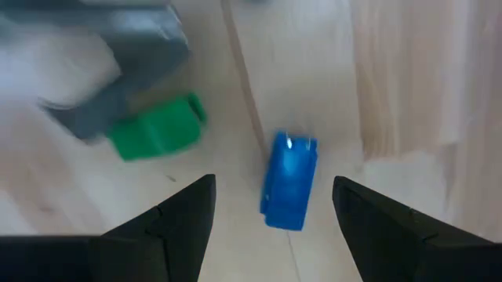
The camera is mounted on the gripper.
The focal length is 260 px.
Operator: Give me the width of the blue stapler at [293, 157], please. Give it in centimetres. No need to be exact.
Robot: About 2 centimetres.
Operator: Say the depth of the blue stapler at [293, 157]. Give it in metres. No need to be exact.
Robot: It's 0.11 metres away.
